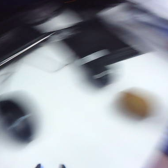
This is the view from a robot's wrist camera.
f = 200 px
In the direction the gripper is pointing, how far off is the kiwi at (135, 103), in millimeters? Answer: 285 millimeters
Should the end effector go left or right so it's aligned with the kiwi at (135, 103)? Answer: right
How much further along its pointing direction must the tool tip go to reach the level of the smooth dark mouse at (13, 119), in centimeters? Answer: 21.6 centimeters
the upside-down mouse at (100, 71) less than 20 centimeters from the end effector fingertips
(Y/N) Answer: N
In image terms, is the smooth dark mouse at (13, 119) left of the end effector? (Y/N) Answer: Y
